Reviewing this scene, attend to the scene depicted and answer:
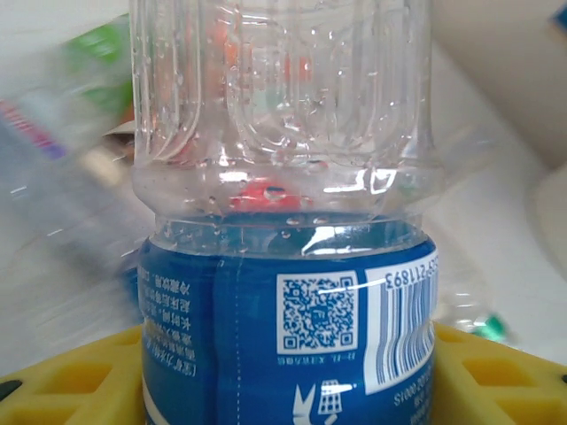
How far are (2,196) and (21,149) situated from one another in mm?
33

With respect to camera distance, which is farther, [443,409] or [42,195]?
[42,195]

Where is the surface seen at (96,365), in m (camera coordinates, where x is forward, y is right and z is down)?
(0.071, -0.039, 0.031)

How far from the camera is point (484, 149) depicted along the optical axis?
0.53 meters

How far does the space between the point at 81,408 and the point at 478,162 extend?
0.56m

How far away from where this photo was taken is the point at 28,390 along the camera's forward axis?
61 millimetres

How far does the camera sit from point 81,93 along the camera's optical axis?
280 millimetres

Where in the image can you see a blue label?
[221, 336]

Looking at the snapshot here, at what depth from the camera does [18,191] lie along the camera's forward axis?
22.2 centimetres

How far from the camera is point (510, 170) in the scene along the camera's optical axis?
0.53 m

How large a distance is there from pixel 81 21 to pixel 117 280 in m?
0.30

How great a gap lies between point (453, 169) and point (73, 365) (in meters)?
0.50

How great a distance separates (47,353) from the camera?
0.720ft

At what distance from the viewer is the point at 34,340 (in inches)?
8.69

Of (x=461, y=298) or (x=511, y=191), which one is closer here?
(x=461, y=298)

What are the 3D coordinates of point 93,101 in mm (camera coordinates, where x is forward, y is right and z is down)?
(288, -159, -92)

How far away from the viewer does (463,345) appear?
76mm

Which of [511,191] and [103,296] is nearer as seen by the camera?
[103,296]
